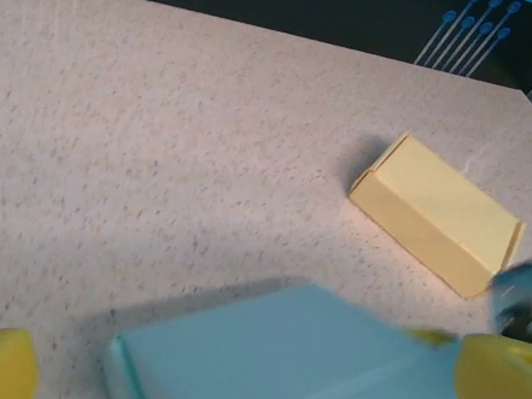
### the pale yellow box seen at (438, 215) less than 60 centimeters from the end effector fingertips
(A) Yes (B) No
A

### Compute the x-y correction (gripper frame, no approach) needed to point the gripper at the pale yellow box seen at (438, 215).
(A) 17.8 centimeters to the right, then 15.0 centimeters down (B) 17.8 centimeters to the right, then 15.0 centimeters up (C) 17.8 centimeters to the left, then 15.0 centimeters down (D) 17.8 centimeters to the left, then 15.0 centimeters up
A

